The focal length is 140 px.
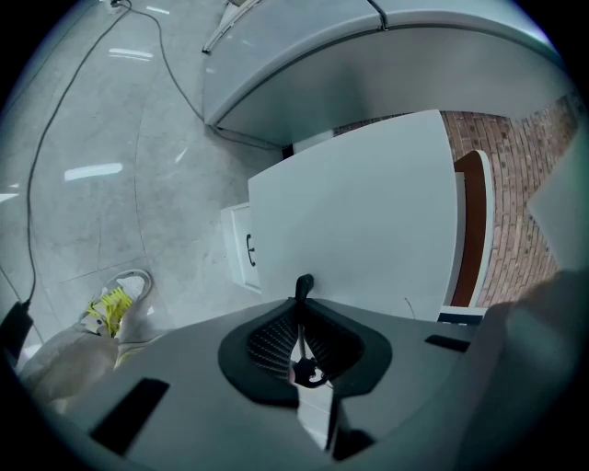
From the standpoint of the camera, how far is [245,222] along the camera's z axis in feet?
1.450

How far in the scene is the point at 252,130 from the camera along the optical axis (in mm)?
533

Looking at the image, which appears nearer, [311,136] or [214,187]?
[214,187]

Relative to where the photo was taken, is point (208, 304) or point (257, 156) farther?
point (257, 156)

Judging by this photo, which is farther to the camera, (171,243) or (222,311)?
(222,311)

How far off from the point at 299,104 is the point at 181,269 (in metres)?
0.732

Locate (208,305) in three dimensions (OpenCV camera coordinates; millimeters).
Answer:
(-334, 284, 442)

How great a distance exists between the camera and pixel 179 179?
36.9 centimetres

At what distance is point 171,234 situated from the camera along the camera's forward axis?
0.358 metres

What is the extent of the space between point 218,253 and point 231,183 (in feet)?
0.952

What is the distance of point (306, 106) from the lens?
435 mm

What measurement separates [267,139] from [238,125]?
0.648ft

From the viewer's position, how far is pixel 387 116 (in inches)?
20.43

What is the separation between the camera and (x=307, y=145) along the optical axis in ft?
2.417

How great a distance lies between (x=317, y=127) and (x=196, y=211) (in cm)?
67.3

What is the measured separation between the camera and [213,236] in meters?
0.478

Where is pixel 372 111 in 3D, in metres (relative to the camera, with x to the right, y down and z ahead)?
(0.352, -0.554, 0.473)

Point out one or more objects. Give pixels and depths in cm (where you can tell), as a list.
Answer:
- shoe (114,304)
- black handle (249,249): 43.8 cm
